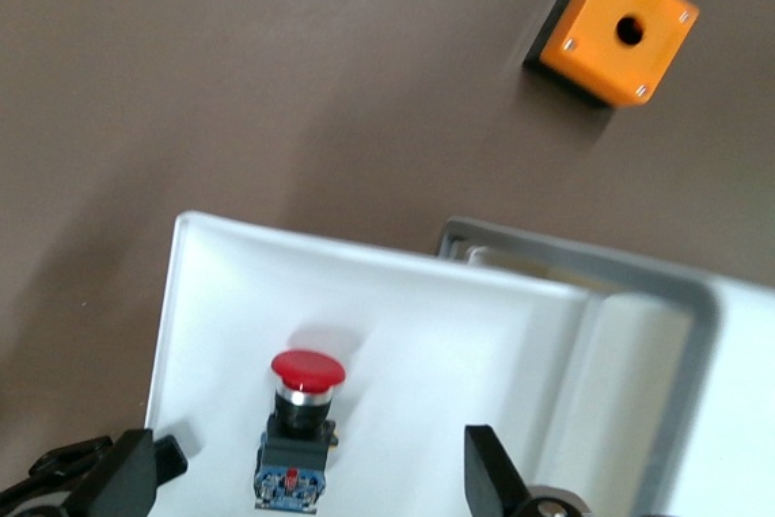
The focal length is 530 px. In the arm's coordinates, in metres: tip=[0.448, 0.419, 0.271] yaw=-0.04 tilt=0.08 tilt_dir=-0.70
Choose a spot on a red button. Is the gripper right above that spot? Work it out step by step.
Red button: at (306, 371)
Going straight down, the gripper lands at: (307, 333)
Error right in the image ~ -0.001 m
Error up in the image ~ -0.013 m
Image right, in the arm's axes = (cos(yaw), sin(yaw)) = (cos(-0.04), sin(-0.04)) = (0.999, -0.040)
Image up, in the arm's axes = (-sin(yaw), cos(yaw)) = (0.040, 0.999)
Move = error right * image right + error up * image up = -0.001 * (0.999, -0.040) + (-0.013) * (0.040, 0.999) = (-0.002, -0.013) m
New position = tip + move = (0.448, 0.419) + (-0.002, -0.013) = (0.446, 0.406) m
Distance to move = sqrt((-0.002)**2 + (-0.013)**2) = 0.013 m
Lined up (within 0.02 m)? 0.013 < 0.02, so yes
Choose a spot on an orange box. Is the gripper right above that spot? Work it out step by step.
Orange box: at (610, 38)
Going straight down, the gripper lands at: (307, 333)
Error right in the image ~ 0.214 m
Error up in the image ~ 0.168 m
Image right, in the arm's axes = (cos(yaw), sin(yaw)) = (cos(-0.04), sin(-0.04)) = (0.999, -0.040)
Image up, in the arm's axes = (-sin(yaw), cos(yaw)) = (0.040, 0.999)
Move = error right * image right + error up * image up = 0.214 * (0.999, -0.040) + 0.168 * (0.040, 0.999) = (0.221, 0.159) m
New position = tip + move = (0.448, 0.419) + (0.221, 0.159) = (0.669, 0.578) m
Distance to move = sqrt(0.221**2 + 0.159**2) = 0.272 m
Lined up (within 0.02 m)? 0.272 >= 0.02, so no
